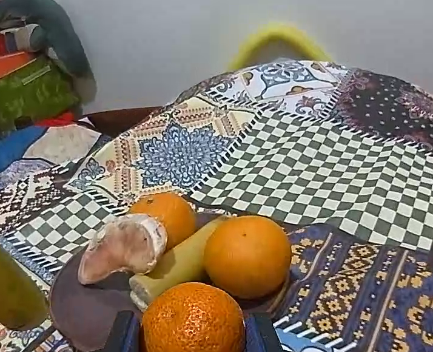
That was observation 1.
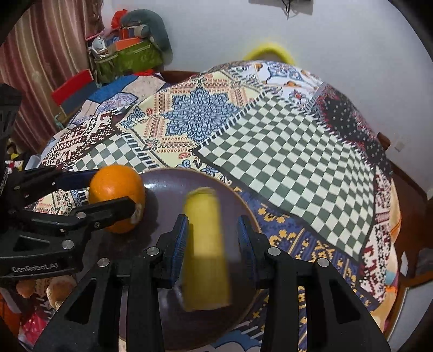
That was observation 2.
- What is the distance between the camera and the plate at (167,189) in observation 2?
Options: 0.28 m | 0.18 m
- 0.18 m
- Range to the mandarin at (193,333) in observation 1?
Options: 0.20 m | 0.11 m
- 0.11 m
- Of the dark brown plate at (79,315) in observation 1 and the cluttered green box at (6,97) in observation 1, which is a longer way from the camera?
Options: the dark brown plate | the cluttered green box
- the cluttered green box
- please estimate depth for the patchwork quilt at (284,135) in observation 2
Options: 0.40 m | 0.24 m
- 0.24 m
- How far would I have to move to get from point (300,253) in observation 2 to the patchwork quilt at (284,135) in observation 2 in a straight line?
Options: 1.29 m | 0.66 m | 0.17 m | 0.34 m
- 0.17 m
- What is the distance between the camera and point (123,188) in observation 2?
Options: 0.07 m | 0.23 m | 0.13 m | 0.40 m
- 0.13 m
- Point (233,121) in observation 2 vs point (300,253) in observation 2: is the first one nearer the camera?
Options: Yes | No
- No
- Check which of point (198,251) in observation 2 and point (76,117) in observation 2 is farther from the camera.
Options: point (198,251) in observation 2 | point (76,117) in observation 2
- point (76,117) in observation 2
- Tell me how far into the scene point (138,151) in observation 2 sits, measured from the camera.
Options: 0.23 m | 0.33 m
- 0.23 m
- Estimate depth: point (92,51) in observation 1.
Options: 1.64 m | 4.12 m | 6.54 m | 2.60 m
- 1.64 m
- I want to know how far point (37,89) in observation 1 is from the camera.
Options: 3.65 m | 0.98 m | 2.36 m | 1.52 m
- 1.52 m
